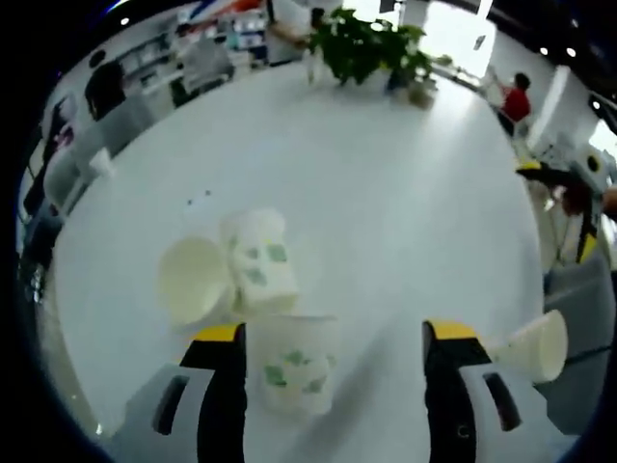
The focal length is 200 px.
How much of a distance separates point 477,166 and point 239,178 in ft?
1.666

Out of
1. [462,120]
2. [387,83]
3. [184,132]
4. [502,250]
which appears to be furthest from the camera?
[462,120]

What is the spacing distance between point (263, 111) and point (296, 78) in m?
0.366

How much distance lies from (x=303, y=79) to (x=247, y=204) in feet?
2.172

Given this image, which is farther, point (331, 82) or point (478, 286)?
point (331, 82)

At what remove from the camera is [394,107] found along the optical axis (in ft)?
1.641

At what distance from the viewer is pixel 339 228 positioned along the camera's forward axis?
25.5 centimetres

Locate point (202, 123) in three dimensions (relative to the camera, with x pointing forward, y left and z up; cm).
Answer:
(41.4, 34.1, 30.4)

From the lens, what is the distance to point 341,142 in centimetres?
36.1

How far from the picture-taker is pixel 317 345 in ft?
0.449

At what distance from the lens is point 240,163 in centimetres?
31.5

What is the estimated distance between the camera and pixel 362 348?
0.592 ft

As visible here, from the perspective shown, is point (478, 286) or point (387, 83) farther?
point (387, 83)

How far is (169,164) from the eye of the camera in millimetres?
321

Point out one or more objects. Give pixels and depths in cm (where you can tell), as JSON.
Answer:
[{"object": "round white table", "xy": [386, 193], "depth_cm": 29.3}, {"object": "green-printed cup", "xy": [297, 371], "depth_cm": 12.0}, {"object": "potted plant", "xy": [366, 43]}]

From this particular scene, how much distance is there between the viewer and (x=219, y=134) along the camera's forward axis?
0.374 m

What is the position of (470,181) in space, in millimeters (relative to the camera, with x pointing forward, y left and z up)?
(338, -289, 112)

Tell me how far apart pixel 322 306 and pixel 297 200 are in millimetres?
146
